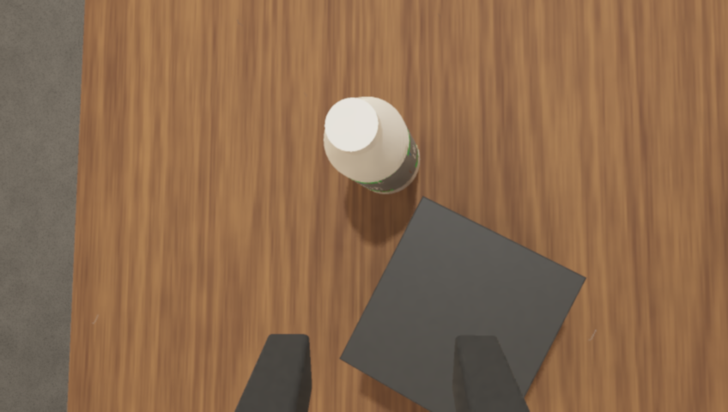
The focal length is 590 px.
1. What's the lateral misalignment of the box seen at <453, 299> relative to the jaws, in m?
Approximately 0.043m to the right.
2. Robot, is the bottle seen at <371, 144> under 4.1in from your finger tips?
No.
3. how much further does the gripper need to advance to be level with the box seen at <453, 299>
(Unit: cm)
The box seen at <453, 299> is 20.5cm ahead.
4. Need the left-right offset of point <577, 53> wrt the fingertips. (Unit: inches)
About 5.7in to the right, I think.
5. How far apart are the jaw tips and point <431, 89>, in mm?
My estimate: 368mm.
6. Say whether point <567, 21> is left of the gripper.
No.
